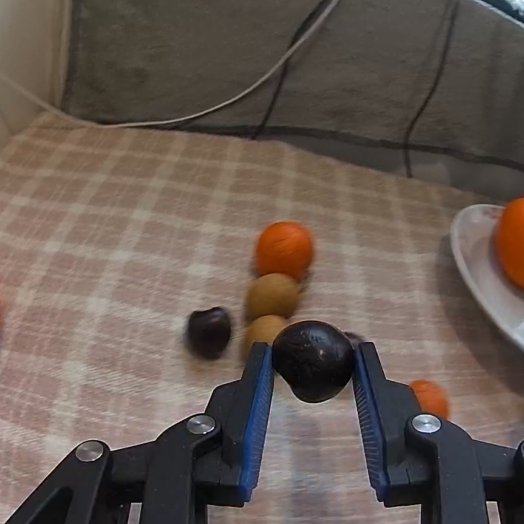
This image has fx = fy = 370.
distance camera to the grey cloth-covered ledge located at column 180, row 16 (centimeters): 26.0
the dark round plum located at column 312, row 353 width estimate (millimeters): 24
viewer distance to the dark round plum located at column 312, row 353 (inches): 4.4
